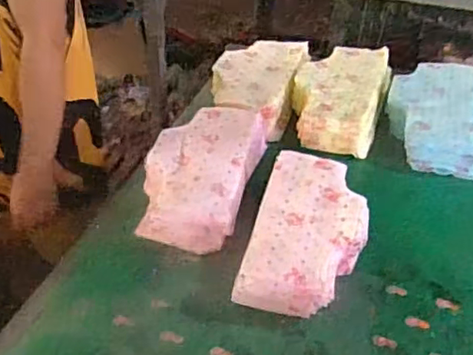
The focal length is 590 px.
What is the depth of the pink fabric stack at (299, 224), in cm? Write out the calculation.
Endpoints: (333, 159), (282, 314)
Physical span ≈ 26.3 cm
Span in the image = sqrt((333 - 282)^2 + (314 - 159)^2) = 163 px
Distance from the camera = focal length * physical span / span in the image = 590 * 26.3 / 163 = 95.2 cm
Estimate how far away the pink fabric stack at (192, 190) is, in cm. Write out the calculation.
Endpoints: (224, 107), (169, 245)
Physical span ≈ 27.1 cm
Span in the image = sqrt((224 - 169)^2 + (245 - 107)^2) = 149 px
Distance from the camera = focal length * physical span / span in the image = 590 * 27.1 / 149 = 107.3 cm
